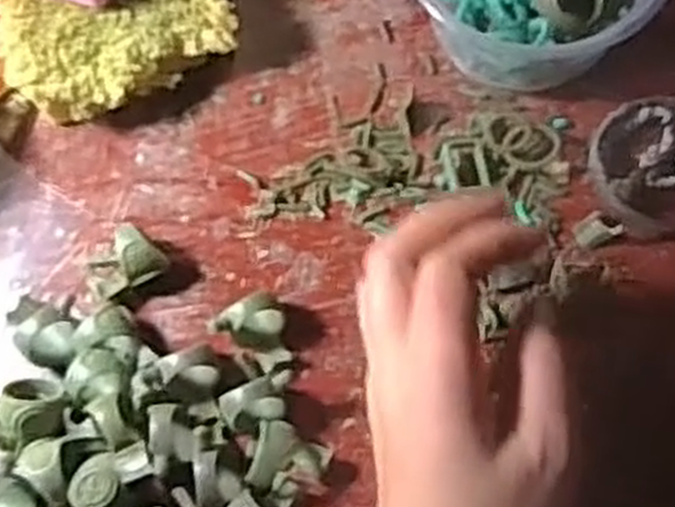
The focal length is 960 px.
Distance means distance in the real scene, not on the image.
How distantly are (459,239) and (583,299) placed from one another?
0.325 feet

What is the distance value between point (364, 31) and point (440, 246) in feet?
0.566

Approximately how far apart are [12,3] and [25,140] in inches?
2.32

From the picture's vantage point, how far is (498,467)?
0.286 metres

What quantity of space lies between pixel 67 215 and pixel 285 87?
113 mm

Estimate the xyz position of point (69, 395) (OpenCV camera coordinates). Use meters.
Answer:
(-0.103, 0.055, 0.374)

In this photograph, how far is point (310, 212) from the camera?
422 mm

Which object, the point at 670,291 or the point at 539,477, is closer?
the point at 539,477

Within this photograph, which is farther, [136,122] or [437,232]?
[136,122]

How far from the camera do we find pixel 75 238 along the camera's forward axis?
0.425 meters

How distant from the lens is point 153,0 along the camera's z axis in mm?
426

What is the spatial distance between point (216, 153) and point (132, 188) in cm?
4.0

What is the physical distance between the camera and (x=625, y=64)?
447 millimetres

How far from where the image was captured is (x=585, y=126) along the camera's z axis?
0.434 metres

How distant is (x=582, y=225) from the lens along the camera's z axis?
413 millimetres

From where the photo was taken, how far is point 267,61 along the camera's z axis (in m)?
0.454

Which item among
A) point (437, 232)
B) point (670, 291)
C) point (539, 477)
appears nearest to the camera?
point (539, 477)

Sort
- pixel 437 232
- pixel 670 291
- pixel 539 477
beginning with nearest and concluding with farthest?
pixel 539 477 → pixel 437 232 → pixel 670 291

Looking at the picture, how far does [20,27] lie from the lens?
423 mm

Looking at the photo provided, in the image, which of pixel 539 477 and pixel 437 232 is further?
pixel 437 232

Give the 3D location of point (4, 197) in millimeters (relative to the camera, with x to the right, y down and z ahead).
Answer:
(-146, -24, 433)

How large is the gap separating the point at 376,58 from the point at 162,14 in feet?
0.325

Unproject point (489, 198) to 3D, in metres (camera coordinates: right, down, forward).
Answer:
(0.053, -0.019, 0.335)
